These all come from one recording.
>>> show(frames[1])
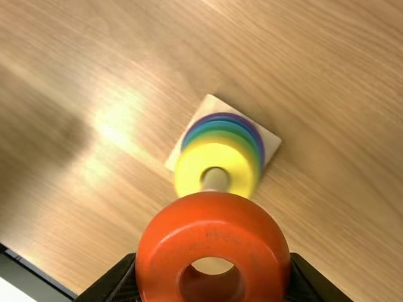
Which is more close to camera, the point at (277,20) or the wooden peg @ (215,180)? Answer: the wooden peg @ (215,180)
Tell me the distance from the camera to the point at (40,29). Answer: about 0.306 m
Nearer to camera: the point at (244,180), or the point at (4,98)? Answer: the point at (244,180)
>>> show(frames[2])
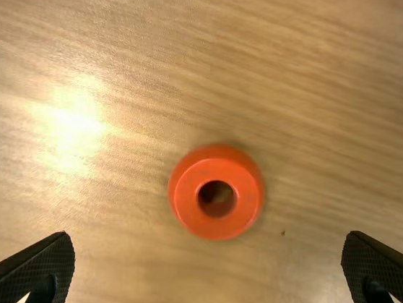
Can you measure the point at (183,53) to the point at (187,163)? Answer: about 0.050 m
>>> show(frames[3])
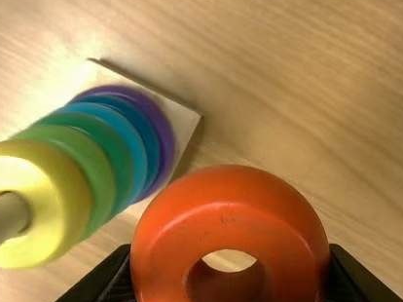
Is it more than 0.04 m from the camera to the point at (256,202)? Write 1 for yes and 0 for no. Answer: 1
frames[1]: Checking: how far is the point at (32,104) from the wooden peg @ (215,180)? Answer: about 0.251 m
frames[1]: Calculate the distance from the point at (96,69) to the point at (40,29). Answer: about 0.068 m
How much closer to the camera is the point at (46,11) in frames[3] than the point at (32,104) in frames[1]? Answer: 0.054 m
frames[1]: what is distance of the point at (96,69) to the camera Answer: about 0.306 m
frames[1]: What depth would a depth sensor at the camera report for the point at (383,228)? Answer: about 0.299 m
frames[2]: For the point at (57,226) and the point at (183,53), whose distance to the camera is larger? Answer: the point at (57,226)
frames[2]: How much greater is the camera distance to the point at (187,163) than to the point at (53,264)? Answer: about 0.037 m
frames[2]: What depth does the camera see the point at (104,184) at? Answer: about 0.143 m
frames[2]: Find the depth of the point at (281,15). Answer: about 0.123 m
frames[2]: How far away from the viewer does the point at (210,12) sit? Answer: about 0.124 m
